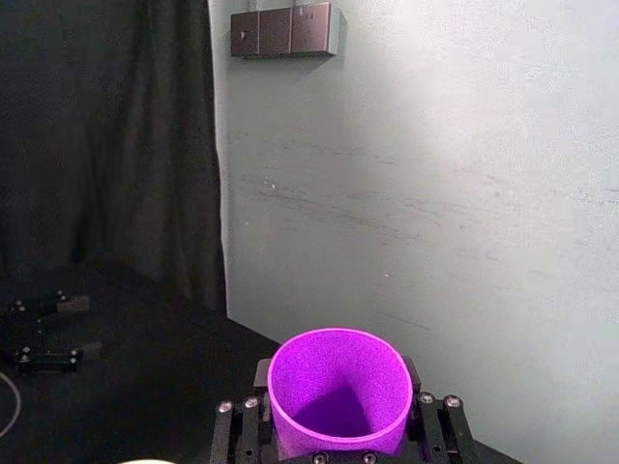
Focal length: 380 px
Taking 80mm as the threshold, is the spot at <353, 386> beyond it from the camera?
yes
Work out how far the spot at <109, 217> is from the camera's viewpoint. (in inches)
approximately 35.1in
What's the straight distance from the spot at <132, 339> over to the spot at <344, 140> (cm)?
approximately 54.2cm
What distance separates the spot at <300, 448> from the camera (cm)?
approximately 12.3cm
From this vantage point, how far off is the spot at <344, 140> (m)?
approximately 0.795m
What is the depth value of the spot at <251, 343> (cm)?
approximately 60.2cm
